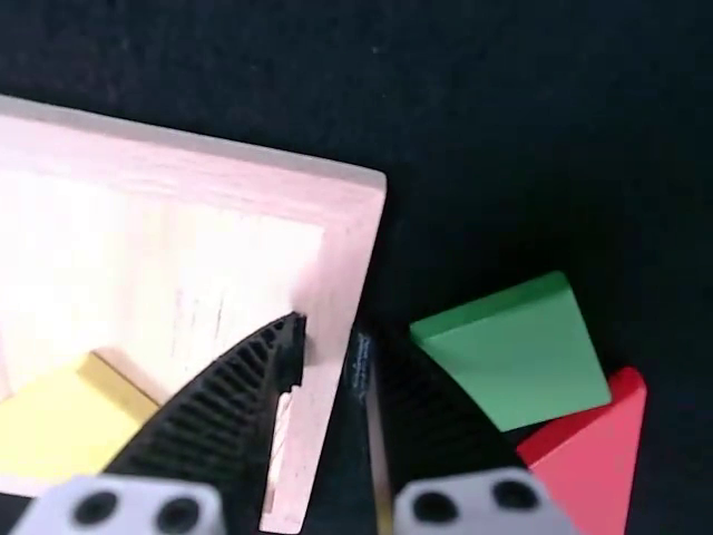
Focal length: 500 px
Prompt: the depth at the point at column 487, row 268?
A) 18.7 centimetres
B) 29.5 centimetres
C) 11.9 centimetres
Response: C

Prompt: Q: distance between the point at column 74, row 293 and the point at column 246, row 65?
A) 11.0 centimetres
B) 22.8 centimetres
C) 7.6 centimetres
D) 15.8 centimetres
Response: C

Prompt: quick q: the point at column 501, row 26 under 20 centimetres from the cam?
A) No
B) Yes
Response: B

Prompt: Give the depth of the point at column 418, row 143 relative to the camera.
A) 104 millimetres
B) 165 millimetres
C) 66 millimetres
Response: A

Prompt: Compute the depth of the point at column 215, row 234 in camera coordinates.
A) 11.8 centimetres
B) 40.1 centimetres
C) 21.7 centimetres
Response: A

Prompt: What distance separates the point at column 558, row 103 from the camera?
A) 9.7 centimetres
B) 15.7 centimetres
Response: A

